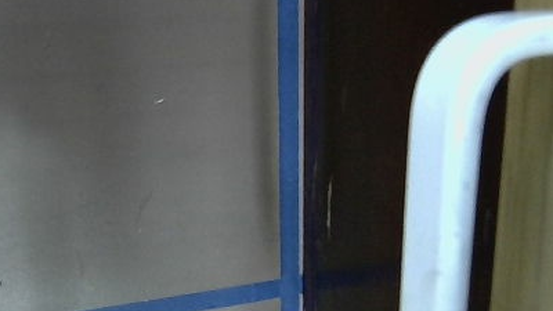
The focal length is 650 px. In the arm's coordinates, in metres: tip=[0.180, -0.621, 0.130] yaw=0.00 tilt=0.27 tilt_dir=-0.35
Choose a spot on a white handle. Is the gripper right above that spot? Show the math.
White handle: pixel (436, 260)
Going straight down, the gripper lands at: (152, 137)
Error right in the image ~ 0.030 m
Error up in the image ~ 0.020 m (measured parallel to the ground, though from here the point appears below the landing spot)
Image right, in the arm's axes = (cos(yaw), sin(yaw)) = (cos(0.00), sin(0.00)) = (1.000, 0.000)
Image up, in the arm's axes = (-sin(yaw), cos(yaw)) = (0.000, 1.000)
Move = error right * image right + error up * image up = 0.030 * (1.000, 0.000) + 0.020 * (0.000, 1.000) = (0.030, 0.020) m
Target = tip + move = (0.180, -0.621) + (0.030, 0.020) = (0.210, -0.601) m
Distance to move = sqrt(0.030**2 + 0.020**2) = 0.036 m
Lined up (within 0.02 m)? 0.036 >= 0.02, so no
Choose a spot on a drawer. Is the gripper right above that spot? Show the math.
Drawer: pixel (365, 10)
Going straight down, the gripper lands at: (152, 137)
Error right in the image ~ 0.077 m
Error up in the image ~ 0.055 m
Image right, in the arm's axes = (cos(yaw), sin(yaw)) = (cos(0.00), sin(0.00)) = (1.000, 0.000)
Image up, in the arm's axes = (-sin(yaw), cos(yaw)) = (0.000, 1.000)
Move = error right * image right + error up * image up = 0.077 * (1.000, 0.000) + 0.055 * (0.000, 1.000) = (0.077, 0.055) m
Target = tip + move = (0.180, -0.621) + (0.077, 0.055) = (0.257, -0.566) m
Distance to move = sqrt(0.077**2 + 0.055**2) = 0.095 m
Lined up (within 0.02 m)? 0.095 >= 0.02, so no
